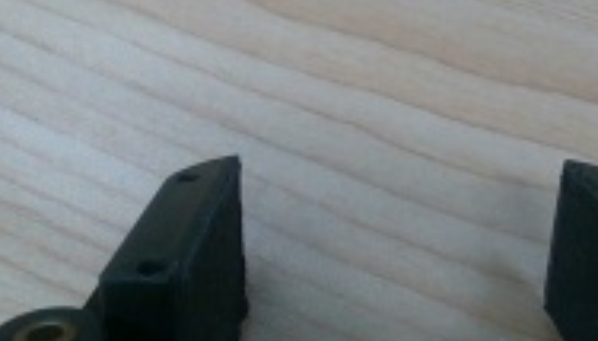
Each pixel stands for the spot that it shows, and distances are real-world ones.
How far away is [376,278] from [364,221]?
1.1 centimetres

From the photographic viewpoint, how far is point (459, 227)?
11.8cm

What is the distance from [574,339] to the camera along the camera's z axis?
94mm

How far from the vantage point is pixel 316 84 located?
133 millimetres

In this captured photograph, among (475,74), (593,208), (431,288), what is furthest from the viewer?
(475,74)

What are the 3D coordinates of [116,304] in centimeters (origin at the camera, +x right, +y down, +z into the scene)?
(-1.8, 1.3, 6.8)

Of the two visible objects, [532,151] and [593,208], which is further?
[532,151]

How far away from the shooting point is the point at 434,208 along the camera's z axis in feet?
0.39

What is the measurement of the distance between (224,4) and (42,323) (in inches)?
3.55

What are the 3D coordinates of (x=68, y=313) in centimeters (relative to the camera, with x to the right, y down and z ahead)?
(-2.3, 1.4, 6.9)

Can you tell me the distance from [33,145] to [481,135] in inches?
3.22

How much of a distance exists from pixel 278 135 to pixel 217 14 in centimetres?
3.2

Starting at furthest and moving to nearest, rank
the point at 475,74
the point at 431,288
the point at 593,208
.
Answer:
the point at 475,74
the point at 431,288
the point at 593,208

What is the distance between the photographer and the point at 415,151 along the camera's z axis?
12.5cm

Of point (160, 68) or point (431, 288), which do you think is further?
point (160, 68)

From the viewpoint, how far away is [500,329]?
109 millimetres

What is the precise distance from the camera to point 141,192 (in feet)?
0.40

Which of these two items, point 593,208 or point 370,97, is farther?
point 370,97

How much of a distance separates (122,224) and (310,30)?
0.05m

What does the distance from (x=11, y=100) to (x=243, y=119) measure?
0.143 feet

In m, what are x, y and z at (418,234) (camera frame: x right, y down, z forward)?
(0.021, 0.011, 0.118)

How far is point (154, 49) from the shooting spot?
137 mm

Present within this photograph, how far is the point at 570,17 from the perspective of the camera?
141 millimetres
